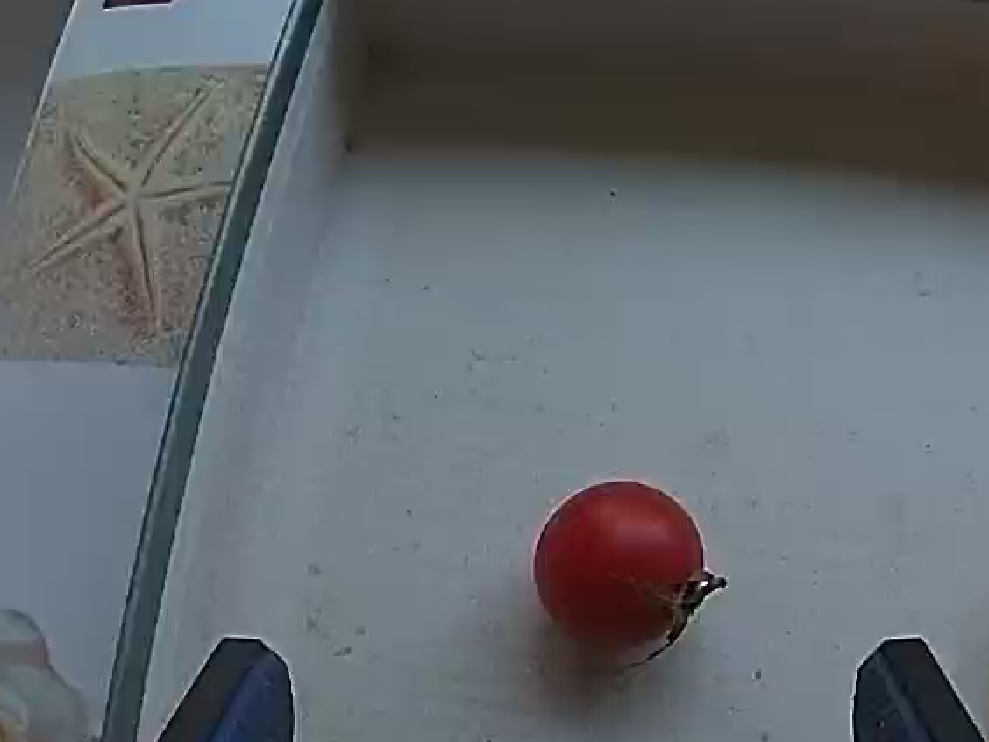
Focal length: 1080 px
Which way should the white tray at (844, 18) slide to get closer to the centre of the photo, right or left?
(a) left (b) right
a
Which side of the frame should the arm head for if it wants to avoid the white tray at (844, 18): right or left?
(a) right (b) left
b
